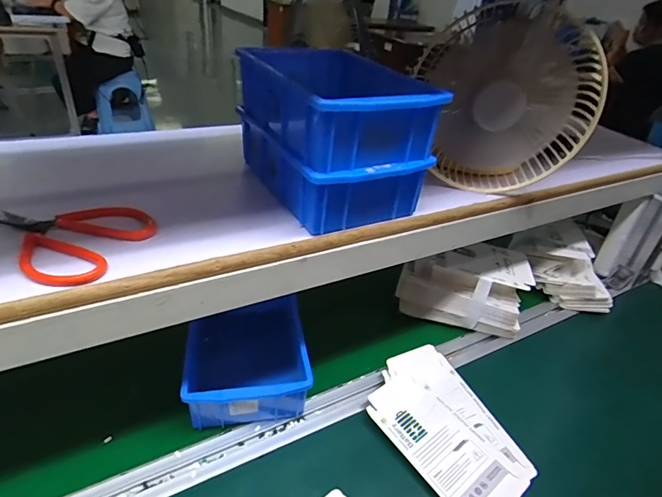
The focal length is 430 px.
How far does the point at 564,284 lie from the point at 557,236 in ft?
0.283

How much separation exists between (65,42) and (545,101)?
8.870 ft

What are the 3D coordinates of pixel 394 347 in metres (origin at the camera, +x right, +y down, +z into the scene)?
(0.096, 0.150, 0.647)

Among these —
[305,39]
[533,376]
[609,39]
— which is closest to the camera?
[533,376]

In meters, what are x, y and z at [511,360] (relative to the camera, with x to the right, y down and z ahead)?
(0.253, 0.157, 0.595)

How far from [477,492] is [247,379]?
308 mm

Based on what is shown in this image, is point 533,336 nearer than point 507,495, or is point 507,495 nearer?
point 507,495

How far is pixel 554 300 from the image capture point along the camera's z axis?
2.293ft

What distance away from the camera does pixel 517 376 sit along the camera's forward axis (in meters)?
0.586

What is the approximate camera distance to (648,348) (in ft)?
2.035

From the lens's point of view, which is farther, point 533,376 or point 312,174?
point 533,376

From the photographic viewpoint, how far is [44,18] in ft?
7.218

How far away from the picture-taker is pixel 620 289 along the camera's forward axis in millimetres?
763

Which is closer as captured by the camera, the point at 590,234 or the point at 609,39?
the point at 590,234

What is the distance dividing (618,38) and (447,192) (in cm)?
227.6

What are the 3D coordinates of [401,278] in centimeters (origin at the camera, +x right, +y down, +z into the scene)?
(10.5, 4.4, 62.9)

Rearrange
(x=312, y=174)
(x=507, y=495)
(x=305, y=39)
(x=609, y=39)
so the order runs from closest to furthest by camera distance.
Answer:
(x=312, y=174) → (x=507, y=495) → (x=305, y=39) → (x=609, y=39)

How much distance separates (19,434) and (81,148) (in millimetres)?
364

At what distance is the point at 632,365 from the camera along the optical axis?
59.8 centimetres

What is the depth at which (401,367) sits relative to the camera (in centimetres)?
53.9

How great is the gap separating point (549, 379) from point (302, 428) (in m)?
0.344

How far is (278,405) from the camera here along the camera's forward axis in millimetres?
485

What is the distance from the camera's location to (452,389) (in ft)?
1.707
